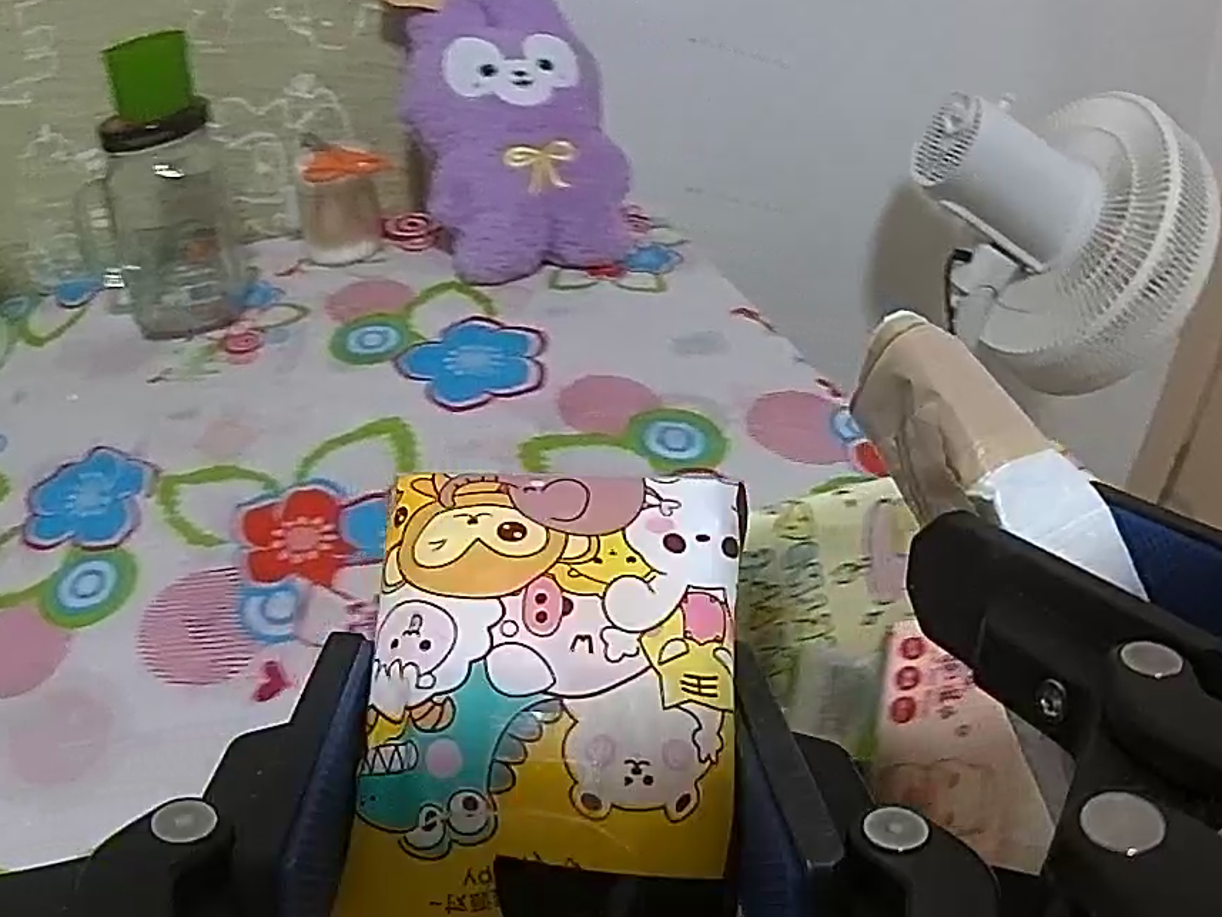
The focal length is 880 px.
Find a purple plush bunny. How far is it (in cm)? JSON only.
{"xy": [502, 93], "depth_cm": 53.1}
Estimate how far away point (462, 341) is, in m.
0.495
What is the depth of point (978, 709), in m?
0.211
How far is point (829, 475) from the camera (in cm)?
38.9
